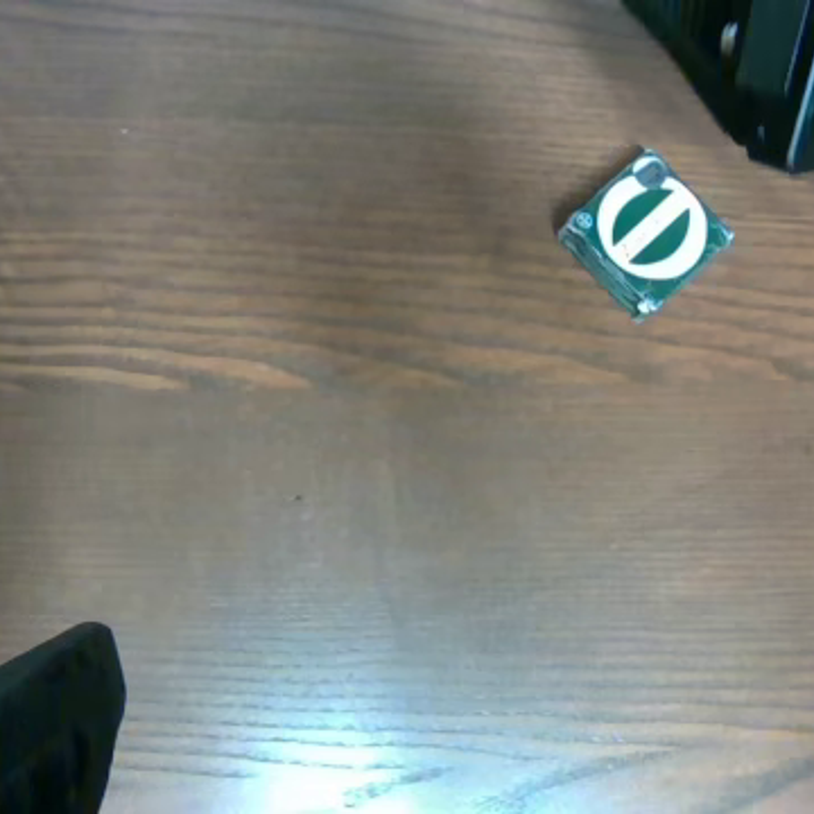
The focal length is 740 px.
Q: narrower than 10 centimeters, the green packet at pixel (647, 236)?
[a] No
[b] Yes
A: b
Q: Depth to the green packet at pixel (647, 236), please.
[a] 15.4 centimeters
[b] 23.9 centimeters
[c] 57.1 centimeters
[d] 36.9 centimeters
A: d
